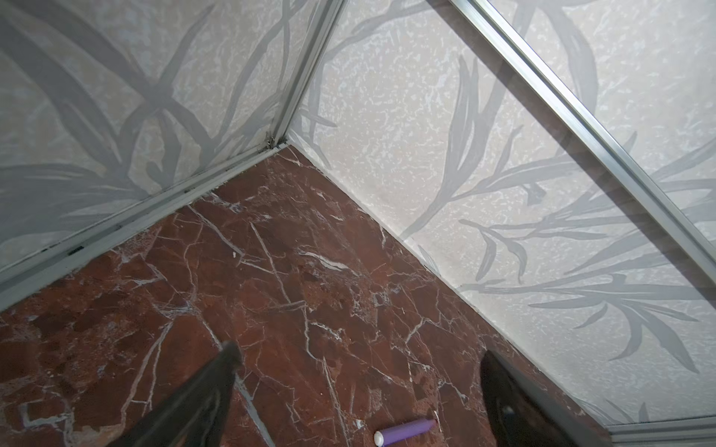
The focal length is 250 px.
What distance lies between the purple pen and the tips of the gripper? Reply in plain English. I estimate 347 mm.
